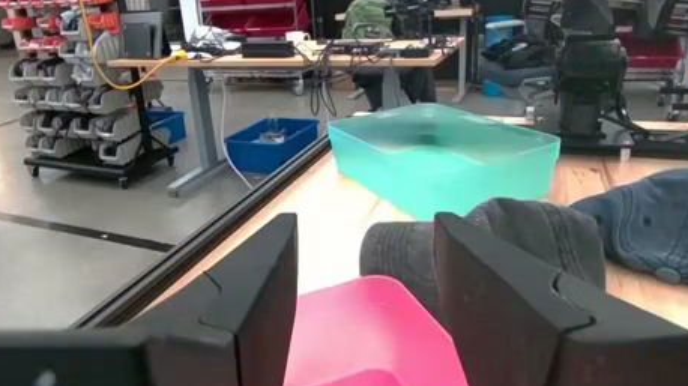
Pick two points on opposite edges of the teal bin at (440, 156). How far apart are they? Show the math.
True size ≈ 27.2 cm
Edge pixels: (342, 174), (559, 140)
Size in pixels = √((559 - 342)² + (174 - 140)²) = 220 px
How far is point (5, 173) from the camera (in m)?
3.507
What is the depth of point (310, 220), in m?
0.557
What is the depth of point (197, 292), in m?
0.070
